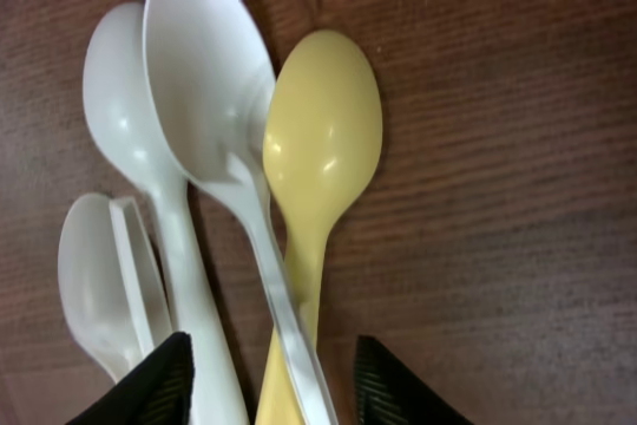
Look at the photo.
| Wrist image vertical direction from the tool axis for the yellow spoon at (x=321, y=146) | up |
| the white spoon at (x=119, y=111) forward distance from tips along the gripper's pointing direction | 3.8 cm |
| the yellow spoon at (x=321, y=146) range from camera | 10.2 cm |
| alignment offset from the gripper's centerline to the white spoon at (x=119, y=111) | left: 4.4 cm / up: 5.2 cm |
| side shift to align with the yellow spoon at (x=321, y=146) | right: 1.3 cm |
